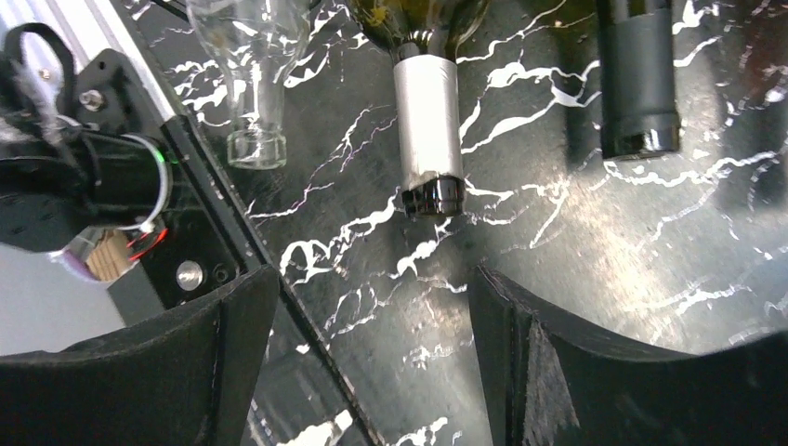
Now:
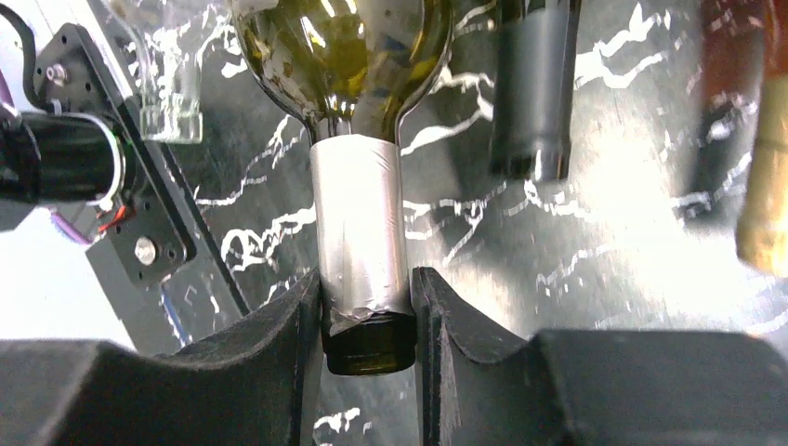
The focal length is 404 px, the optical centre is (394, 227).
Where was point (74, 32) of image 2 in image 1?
[114, 57]
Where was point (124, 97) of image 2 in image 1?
[166, 118]
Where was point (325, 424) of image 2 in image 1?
[408, 440]
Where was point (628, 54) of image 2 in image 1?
[685, 38]
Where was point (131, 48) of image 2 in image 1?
[180, 70]
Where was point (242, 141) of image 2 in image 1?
[306, 151]
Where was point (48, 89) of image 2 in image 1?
[76, 117]
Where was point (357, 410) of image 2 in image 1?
[444, 420]
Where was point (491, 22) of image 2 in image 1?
[559, 22]
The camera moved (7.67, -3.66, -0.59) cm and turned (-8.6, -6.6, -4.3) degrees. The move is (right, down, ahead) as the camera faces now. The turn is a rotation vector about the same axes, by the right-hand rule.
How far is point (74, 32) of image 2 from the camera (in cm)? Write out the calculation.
Match in image 1: (114, 57)
Lens distortion: small
With the camera's turn undone = (114, 57) rotated by (8.6, 6.6, 4.3) degrees = (175, -24)
Parallax in x = 175 - 74 = 101 px
Pixels from centre = 175 - 394 = -219 px
Depth = (focal length * move right - pixels from centre * move ahead) / parallax = (404 * 7.67 - (-219) * (-0.59)) / 101 = (3098.68 - 129.21) / 101 = 2969.47 / 101 = 29.4 cm
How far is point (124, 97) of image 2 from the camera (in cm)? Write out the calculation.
Match in image 1: (166, 118)
Lens distortion: small
With the camera's turn undone = (166, 118) rotated by (8.6, 6.6, 4.3) degrees = (224, 42)
Parallax in x = 224 - 124 = 100 px
Pixels from centre = 224 - 394 = -170 px
Depth = (focal length * move right - pixels from centre * move ahead) / parallax = (404 * 7.67 - (-170) * (-0.59)) / 100 = (3098.68 - 100.3) / 100 = 2998.38 / 100 = 30.0 cm
